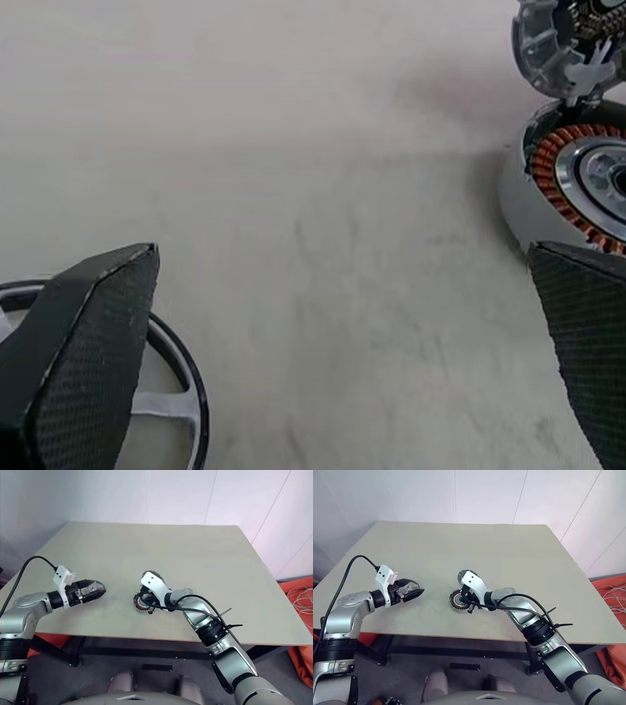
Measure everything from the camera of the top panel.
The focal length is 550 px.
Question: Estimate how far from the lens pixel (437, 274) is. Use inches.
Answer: ~8.5 in

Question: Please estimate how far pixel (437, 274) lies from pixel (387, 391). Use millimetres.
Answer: ~54 mm

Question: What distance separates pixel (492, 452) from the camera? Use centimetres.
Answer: ~17.4 cm

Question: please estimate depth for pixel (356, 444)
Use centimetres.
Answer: ~17.1 cm

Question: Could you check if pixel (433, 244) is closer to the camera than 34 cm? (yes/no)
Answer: yes

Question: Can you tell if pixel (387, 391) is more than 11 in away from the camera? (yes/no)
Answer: no

